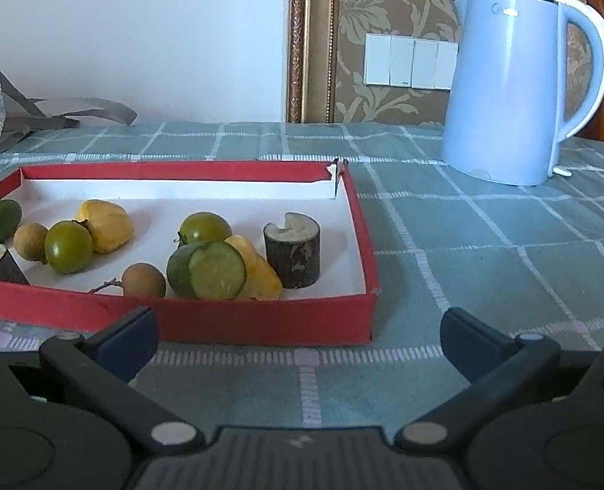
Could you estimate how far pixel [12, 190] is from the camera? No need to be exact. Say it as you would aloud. Three hundred forty-four millimetres
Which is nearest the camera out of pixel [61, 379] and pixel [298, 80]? Pixel [61, 379]
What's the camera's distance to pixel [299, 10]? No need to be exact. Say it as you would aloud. Six hundred twenty-five millimetres
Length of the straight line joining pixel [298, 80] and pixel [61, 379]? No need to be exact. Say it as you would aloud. Six hundred eighty-one millimetres
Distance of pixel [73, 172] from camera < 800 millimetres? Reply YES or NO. YES
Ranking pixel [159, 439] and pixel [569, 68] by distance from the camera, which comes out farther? Pixel [569, 68]
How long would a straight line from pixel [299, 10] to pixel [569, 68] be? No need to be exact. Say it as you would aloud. Six hundred seven millimetres
